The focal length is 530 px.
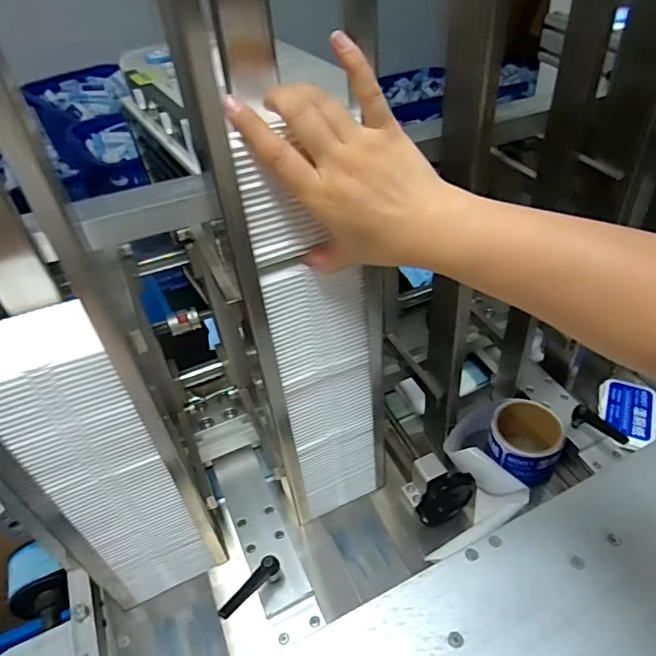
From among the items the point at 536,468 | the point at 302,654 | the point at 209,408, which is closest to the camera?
the point at 302,654

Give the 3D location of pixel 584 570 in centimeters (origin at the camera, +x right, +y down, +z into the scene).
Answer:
(26.0, 24.6, 50.9)

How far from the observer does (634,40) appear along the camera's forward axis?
18.82 inches

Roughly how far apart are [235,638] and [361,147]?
44.3 cm

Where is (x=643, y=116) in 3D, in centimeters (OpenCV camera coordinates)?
(30.0, -20.1, 47.6)

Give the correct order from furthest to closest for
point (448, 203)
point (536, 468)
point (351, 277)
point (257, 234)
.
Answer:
point (536, 468) > point (351, 277) > point (257, 234) > point (448, 203)

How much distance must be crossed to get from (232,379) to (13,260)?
26.8cm

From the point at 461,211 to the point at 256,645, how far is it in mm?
430

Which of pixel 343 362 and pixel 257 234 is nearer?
pixel 257 234

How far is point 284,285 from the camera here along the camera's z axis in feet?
1.368

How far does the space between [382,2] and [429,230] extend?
177.5 centimetres

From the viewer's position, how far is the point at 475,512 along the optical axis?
0.626 metres

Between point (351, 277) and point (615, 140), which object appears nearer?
point (351, 277)

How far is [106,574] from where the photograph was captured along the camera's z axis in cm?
52.4

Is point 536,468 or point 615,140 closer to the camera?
point 615,140

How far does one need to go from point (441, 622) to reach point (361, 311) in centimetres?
30.6

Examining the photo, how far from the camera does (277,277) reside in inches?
16.12

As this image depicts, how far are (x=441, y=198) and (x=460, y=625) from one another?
401 millimetres

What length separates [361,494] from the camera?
2.071 ft

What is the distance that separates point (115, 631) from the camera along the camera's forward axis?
562 mm

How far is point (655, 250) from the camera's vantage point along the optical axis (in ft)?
0.943

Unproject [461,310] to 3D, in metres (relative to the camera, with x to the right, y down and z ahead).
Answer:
(0.135, -0.017, 0.518)

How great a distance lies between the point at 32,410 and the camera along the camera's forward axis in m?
0.388
